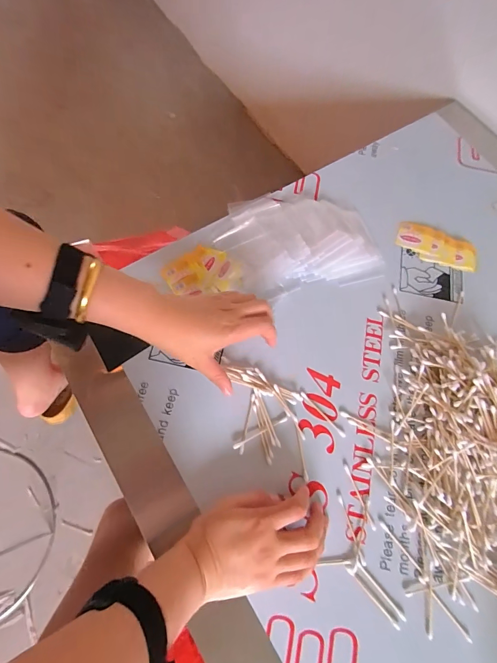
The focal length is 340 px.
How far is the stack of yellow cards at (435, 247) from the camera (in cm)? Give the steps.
Edges: (396, 234), (476, 260)
Actual size ≈ 12.5 cm
Apparent size = √((476 - 396)² + (260 - 234)²) = 84 px
Depth = focal length · actual size / apparent size = 340 · 12.5 / 84 = 50.6 cm
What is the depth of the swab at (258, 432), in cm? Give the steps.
Edges: (233, 448), (284, 414)
Actual size ≈ 7.3 cm
Apparent size = √((284 - 233)² + (448 - 414)²) = 61 px
Depth = focal length · actual size / apparent size = 340 · 7.3 / 61 = 40.7 cm
